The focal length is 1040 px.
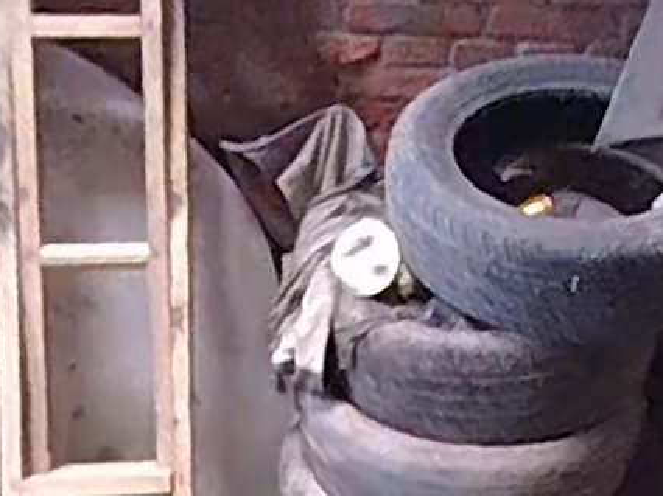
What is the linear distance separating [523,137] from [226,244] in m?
0.524

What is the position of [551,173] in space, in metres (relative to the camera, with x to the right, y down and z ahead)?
(0.369, -0.125, 1.713)

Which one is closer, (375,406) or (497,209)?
(497,209)

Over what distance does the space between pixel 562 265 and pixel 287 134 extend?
0.540m

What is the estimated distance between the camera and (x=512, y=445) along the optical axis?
1.535 metres

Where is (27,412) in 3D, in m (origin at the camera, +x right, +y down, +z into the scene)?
(-0.456, 0.248, 1.609)

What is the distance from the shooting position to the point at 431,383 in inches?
59.58

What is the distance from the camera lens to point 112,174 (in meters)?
1.619

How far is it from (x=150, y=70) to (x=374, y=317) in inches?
18.89

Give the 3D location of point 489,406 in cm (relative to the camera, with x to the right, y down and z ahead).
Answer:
(23.1, 23.1, 151.0)

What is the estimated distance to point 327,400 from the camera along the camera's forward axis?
5.226 ft

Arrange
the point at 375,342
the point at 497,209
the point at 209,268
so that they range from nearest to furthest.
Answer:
the point at 497,209
the point at 375,342
the point at 209,268

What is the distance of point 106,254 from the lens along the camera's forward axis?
1.531 metres

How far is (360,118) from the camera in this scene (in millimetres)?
1679

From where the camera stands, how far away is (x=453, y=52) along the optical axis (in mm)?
1630

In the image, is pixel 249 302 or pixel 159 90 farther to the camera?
pixel 249 302

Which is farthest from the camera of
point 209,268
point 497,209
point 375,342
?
point 209,268

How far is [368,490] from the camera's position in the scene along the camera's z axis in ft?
5.169

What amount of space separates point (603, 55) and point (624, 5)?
0.280 ft

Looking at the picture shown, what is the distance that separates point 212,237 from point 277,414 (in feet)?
1.145

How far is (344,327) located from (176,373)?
0.269 metres

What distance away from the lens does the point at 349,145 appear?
66.97 inches

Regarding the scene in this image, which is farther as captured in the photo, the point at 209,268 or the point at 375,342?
the point at 209,268
